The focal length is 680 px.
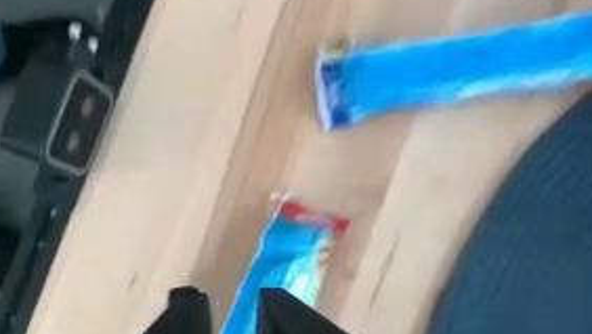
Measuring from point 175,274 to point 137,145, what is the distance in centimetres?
6.6

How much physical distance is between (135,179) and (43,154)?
5.9cm

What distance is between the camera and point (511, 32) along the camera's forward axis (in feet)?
1.025

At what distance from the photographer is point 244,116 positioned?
1.102 ft

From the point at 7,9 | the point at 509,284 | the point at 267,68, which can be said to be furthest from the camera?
the point at 7,9

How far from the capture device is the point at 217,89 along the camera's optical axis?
1.111ft

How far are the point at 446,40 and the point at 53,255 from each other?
20.9cm

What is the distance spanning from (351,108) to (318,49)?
37mm

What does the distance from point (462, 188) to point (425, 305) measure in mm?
56

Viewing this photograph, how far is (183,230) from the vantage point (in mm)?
328

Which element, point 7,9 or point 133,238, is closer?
point 133,238

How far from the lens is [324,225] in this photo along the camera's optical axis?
1.011ft

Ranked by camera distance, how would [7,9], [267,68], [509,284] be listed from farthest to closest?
[7,9]
[267,68]
[509,284]

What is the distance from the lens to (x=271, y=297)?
100 millimetres

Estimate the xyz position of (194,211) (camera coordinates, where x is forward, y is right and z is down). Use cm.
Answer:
(32.9, -5.0, 2.1)

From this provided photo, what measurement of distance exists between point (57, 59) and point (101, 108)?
3.4 cm

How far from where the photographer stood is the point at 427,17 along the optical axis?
13.36 inches

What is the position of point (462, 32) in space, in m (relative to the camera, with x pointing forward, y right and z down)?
(0.337, 0.075, -0.061)

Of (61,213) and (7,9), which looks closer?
(61,213)

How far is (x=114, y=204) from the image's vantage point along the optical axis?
33.1 centimetres

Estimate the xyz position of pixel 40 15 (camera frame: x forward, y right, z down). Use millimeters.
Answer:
(1222, -469, -280)

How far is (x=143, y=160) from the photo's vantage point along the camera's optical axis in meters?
0.334
